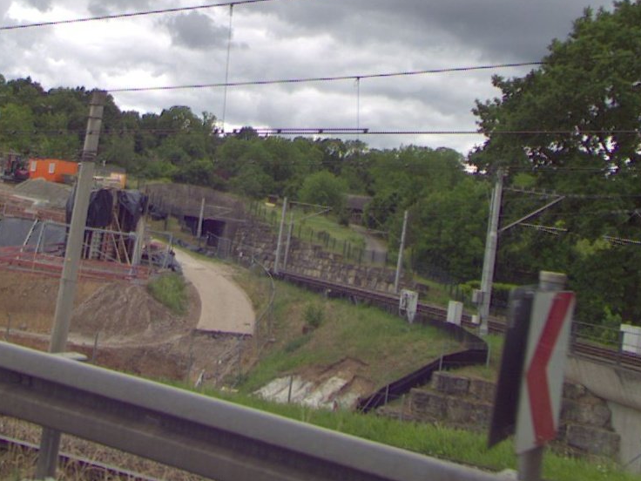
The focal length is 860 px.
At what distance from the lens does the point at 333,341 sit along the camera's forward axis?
38.4 metres

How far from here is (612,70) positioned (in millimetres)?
44745

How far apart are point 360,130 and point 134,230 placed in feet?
164

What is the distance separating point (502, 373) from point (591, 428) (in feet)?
10.7

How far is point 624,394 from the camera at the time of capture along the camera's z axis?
29.2 m

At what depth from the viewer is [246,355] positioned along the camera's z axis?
4289cm

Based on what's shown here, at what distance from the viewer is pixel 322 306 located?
1739 inches

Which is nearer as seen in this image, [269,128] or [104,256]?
[269,128]

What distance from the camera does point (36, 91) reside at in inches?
679

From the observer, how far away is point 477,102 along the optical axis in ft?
186

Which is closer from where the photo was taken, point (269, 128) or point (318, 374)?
point (269, 128)

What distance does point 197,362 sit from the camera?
43.1m

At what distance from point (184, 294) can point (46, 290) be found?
8.84 meters

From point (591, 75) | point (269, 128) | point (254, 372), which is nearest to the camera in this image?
point (269, 128)

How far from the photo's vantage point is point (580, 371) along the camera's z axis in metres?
3.14

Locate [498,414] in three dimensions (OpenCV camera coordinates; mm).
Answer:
(5737, 5524, 30431)

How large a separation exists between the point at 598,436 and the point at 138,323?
2406 centimetres

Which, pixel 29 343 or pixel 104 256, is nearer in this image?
pixel 29 343

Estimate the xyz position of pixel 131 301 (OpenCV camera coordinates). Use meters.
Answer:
(-10.50, 3.22, 46.53)

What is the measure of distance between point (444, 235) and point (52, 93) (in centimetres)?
6699

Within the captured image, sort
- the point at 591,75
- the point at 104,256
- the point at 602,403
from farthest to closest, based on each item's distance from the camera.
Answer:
the point at 104,256 > the point at 591,75 > the point at 602,403

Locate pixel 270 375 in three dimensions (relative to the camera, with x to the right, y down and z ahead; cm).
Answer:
(-229, 558, 3764)

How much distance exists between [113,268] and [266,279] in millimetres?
11454
